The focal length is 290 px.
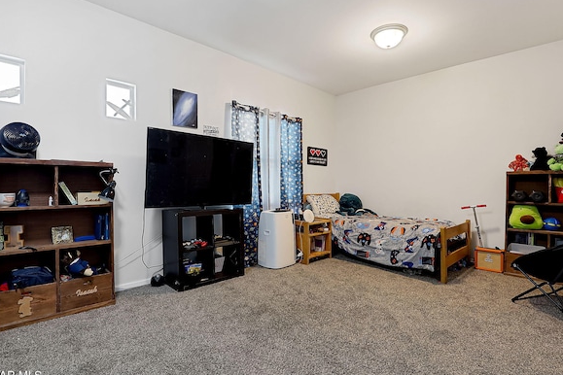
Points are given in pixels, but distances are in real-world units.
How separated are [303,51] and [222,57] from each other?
97 cm

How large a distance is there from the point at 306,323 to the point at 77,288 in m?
1.78

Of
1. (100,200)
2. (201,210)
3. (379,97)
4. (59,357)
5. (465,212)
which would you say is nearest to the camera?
(59,357)

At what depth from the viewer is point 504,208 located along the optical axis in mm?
3522

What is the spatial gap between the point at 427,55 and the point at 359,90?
141 cm

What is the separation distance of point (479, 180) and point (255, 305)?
10.5 feet

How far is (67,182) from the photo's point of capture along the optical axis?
2491 millimetres

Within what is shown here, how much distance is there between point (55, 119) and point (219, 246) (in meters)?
1.78

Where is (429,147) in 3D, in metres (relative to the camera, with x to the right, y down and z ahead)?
(2.09, -0.57, 4.14)

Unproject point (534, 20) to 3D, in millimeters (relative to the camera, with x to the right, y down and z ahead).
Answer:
(2417, -1592, 2783)

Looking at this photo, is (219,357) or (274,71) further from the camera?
(274,71)

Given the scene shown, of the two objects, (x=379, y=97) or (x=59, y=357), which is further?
(x=379, y=97)

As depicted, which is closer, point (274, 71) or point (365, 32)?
point (365, 32)

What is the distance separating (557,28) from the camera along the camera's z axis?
2.94 m

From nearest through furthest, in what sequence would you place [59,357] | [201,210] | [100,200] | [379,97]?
1. [59,357]
2. [100,200]
3. [201,210]
4. [379,97]

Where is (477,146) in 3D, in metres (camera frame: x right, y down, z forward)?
(2.51, -0.53, 3.72)

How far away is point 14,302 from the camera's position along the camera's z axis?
204cm

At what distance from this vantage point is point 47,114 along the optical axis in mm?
2388

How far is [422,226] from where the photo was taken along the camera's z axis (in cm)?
321

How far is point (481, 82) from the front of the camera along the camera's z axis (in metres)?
3.67

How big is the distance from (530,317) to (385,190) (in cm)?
256

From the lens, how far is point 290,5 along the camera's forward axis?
8.45 feet

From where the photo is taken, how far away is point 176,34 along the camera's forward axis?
312cm
